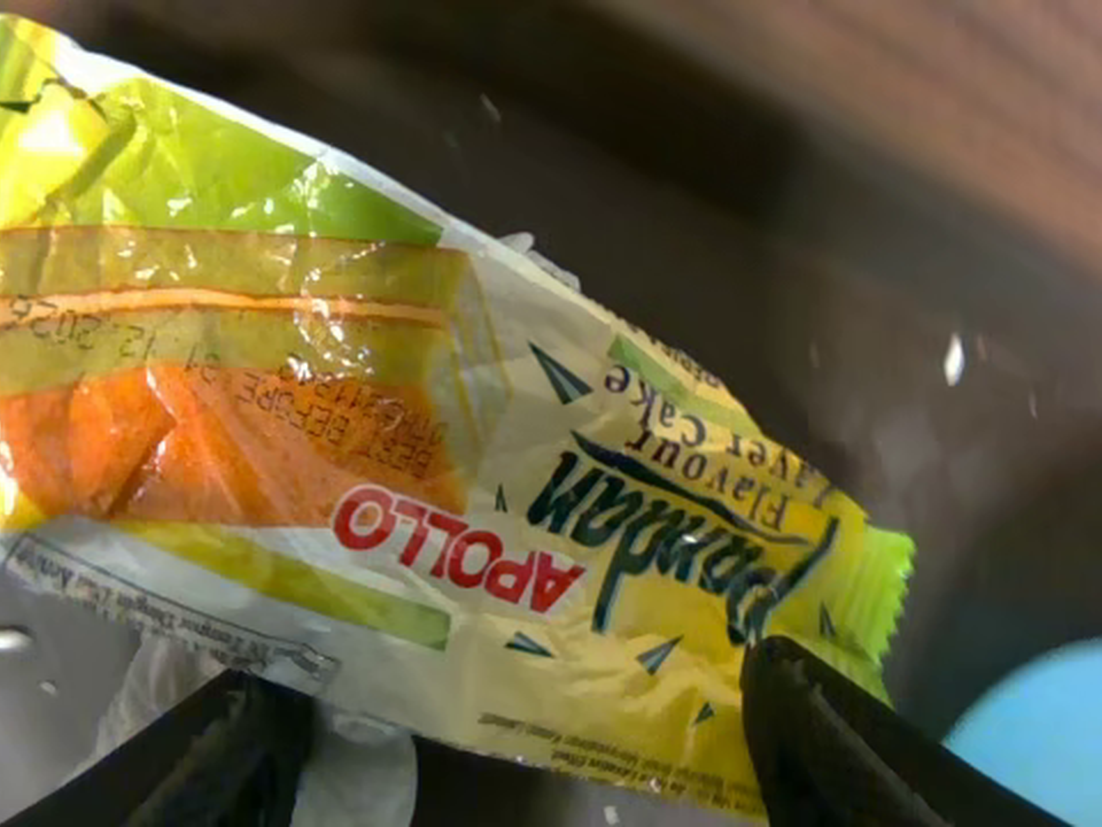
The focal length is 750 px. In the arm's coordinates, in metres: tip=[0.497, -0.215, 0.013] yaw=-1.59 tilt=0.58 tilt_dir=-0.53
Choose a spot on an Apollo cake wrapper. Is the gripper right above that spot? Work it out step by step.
Apollo cake wrapper: at (354, 437)
Spot straight below the gripper: (511, 678)
Gap right in the picture ≈ -0.022 m
Gap up in the picture ≈ 0.031 m
Picture right, in the arm's axes = (cos(yaw), sin(yaw)) = (cos(-1.59), sin(-1.59)) = (-0.019, -1.000)
Picture up, in the arm's axes = (-sin(yaw), cos(yaw)) = (1.000, -0.019)
Move = gap right * picture right + gap up * picture up = -0.022 * (-0.019, -1.000) + 0.031 * (1.000, -0.019) = (0.031, 0.021) m
New position = tip + move = (0.497, -0.215) + (0.031, 0.021) = (0.528, -0.194) m
Distance to move = sqrt(0.031^2 + 0.021^2) = 0.037 m
Lined up (within 0.02 m)? 0.037 >= 0.02, so no
